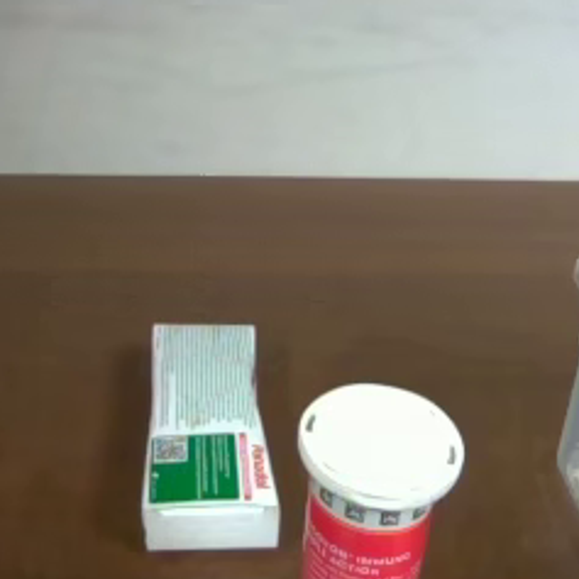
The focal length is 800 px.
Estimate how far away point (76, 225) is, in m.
0.55
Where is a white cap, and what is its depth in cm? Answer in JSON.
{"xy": [379, 443], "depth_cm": 16.2}
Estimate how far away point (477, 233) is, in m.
0.55
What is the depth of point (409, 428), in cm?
16.6
